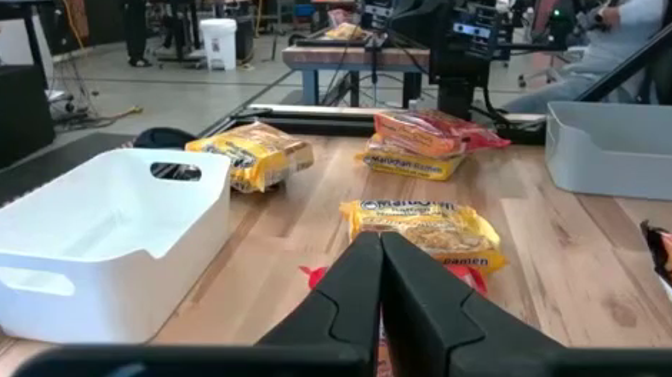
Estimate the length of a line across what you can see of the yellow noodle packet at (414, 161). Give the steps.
True size ≈ 11.7 cm
Edges: (365, 149), (452, 171)
Size in pixels = √((452 - 365)² + (171 - 149)²) = 90 px
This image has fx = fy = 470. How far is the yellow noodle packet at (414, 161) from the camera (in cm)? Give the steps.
Depth = focal length · true size / size in pixels = 470 · 11.7 / 90 = 61.1 cm
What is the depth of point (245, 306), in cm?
37.1
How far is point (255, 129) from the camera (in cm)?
60.6
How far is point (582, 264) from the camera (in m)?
0.420
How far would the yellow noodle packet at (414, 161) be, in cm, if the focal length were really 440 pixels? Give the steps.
Depth = focal length · true size / size in pixels = 440 · 11.7 / 90 = 57.2 cm
